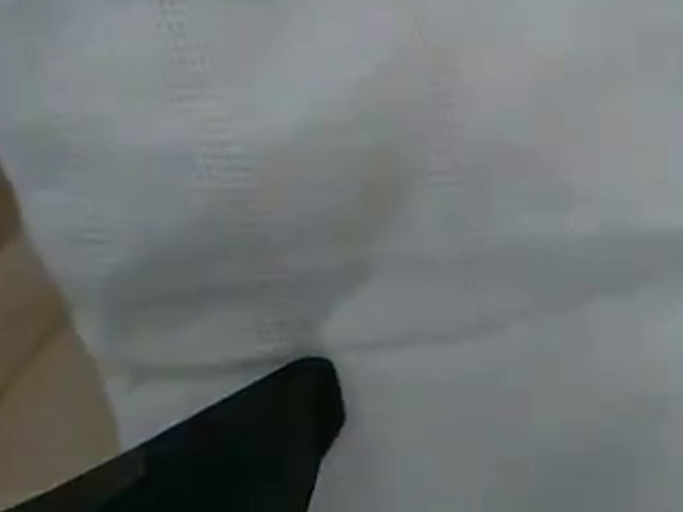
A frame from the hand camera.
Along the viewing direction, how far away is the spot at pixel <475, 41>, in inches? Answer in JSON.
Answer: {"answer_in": 4.5}
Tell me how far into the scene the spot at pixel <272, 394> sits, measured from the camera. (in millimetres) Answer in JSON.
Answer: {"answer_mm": 92}
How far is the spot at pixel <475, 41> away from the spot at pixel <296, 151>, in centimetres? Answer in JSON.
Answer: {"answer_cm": 3.7}
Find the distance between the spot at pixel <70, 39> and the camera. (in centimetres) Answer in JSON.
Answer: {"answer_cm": 10.4}
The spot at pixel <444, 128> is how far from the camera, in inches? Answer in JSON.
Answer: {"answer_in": 4.5}
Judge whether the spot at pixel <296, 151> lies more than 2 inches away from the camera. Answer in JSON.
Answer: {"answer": true}
